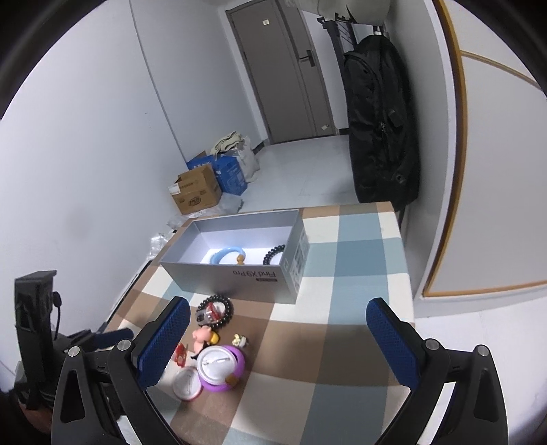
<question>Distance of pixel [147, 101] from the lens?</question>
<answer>93.7cm</answer>
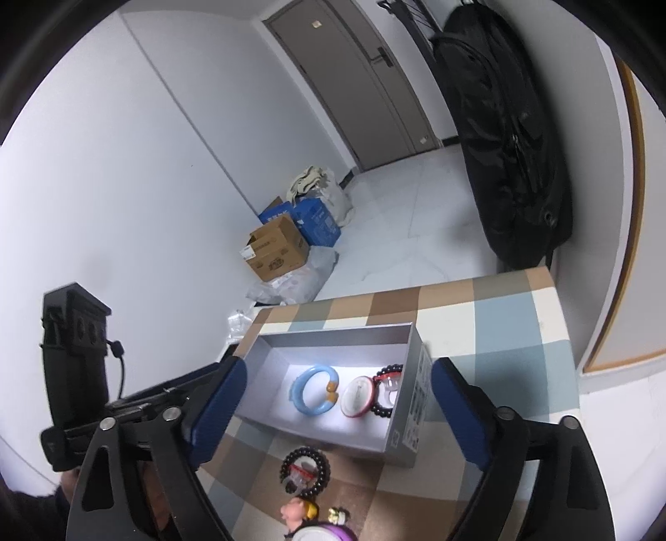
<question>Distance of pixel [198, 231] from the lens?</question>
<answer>106.0cm</answer>
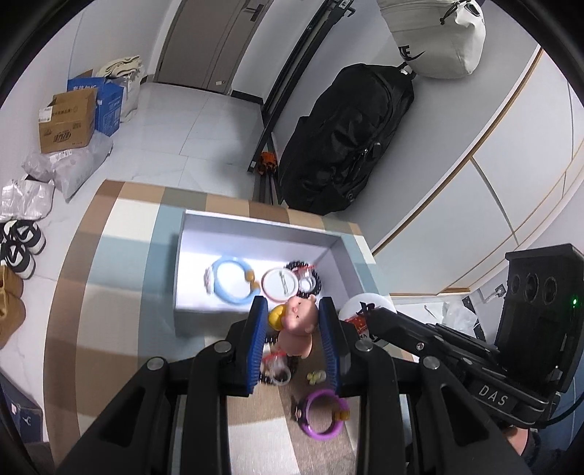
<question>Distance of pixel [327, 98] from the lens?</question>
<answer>47.6cm</answer>
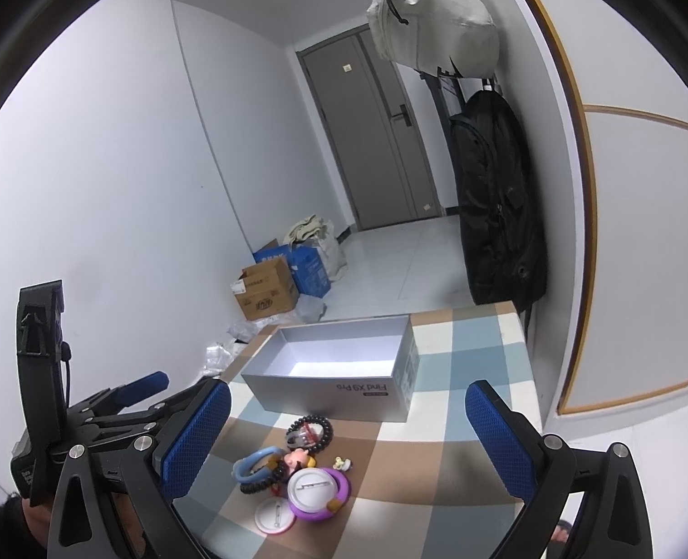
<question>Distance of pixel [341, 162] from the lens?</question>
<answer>255.1cm</answer>
